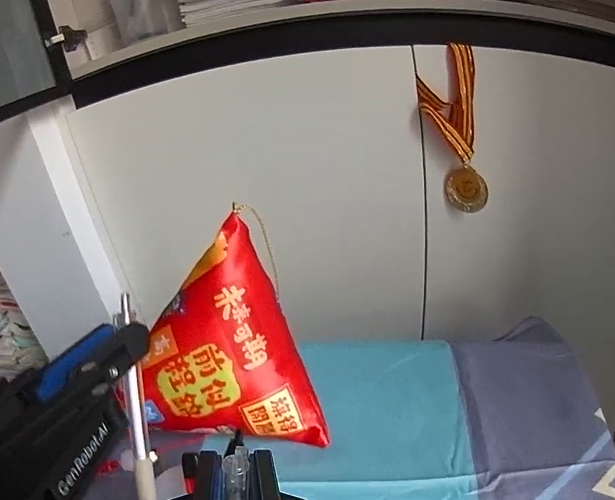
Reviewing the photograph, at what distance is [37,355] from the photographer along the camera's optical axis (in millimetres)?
931

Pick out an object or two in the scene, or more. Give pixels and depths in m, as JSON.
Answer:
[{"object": "shelf", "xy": [375, 28], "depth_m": 0.511}]

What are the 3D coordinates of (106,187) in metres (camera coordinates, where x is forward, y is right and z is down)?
(0.646, -0.322, -0.117)

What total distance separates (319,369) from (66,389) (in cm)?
33.1

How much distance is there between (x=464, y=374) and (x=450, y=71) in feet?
1.223

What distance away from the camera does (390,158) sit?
57.7cm

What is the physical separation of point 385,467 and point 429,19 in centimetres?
52.9

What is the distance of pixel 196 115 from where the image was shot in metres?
0.578

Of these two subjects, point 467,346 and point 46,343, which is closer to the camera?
point 467,346

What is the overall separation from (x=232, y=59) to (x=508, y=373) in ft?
1.685

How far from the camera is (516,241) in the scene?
0.602 m

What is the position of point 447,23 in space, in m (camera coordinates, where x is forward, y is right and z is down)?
(0.492, 0.194, -0.309)

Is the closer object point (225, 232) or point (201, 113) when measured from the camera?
point (225, 232)

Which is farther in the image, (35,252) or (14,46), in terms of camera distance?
(35,252)

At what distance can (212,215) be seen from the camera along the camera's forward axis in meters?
0.652

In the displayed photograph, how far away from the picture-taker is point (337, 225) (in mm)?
636

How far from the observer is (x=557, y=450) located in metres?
0.310

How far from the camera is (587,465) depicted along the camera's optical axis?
288mm
